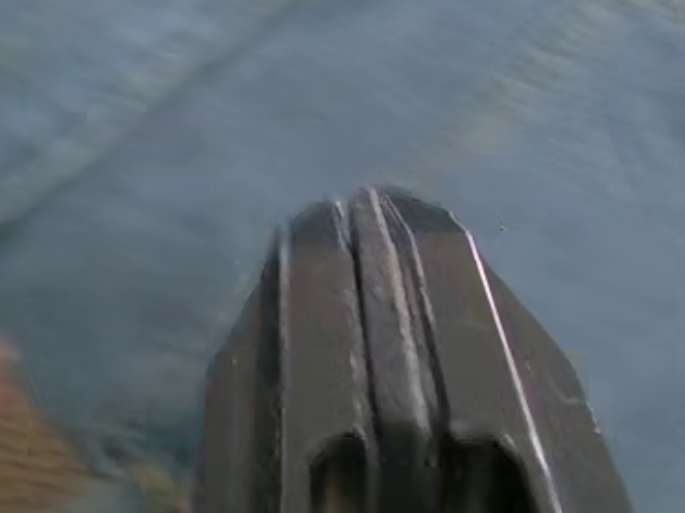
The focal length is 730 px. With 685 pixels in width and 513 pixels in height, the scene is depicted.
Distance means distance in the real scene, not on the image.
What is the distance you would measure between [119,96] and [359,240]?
119mm

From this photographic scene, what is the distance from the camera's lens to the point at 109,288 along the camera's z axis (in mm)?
153

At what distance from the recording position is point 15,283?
14.8cm

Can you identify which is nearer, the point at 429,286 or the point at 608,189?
the point at 429,286

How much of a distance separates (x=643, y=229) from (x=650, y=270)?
0.01m

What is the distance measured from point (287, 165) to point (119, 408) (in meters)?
0.07

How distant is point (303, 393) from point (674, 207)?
14.7 cm

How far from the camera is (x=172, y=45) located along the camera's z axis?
0.602ft

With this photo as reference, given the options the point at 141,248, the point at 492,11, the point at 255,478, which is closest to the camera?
the point at 255,478

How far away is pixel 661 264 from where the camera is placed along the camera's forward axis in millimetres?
175

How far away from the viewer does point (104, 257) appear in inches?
6.13

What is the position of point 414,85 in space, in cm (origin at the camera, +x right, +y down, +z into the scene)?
(1.8, -4.4, 18.3)

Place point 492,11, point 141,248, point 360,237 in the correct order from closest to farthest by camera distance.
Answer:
point 360,237 → point 141,248 → point 492,11

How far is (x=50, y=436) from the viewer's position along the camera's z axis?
13.7 cm

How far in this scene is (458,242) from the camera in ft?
0.26

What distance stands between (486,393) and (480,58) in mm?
143

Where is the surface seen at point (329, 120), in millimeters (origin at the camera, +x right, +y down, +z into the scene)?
(-4, -33, 176)

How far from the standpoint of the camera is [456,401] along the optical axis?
6.3cm

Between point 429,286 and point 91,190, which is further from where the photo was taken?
point 91,190

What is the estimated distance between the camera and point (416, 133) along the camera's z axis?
17.8cm

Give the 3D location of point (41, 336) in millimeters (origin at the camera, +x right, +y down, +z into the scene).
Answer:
(-60, 16, 144)
